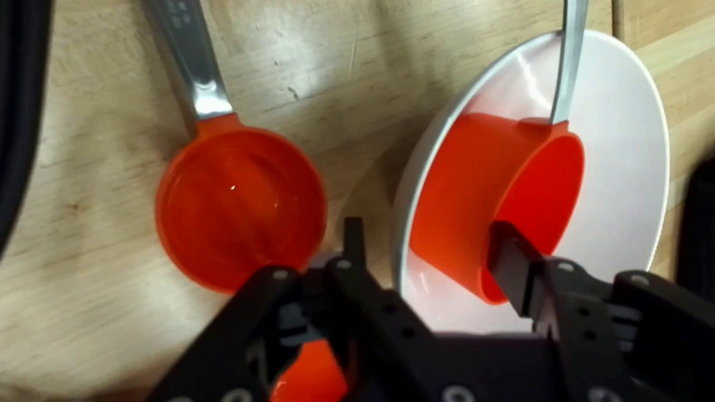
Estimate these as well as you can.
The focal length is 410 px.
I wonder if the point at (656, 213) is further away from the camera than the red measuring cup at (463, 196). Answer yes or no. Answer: Yes
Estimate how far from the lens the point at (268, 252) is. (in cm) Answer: 19 cm
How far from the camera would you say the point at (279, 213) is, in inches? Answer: 7 in
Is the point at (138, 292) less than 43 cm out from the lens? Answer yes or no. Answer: Yes
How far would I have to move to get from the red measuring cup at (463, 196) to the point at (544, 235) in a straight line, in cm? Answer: 8 cm
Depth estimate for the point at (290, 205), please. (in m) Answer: 0.19 m
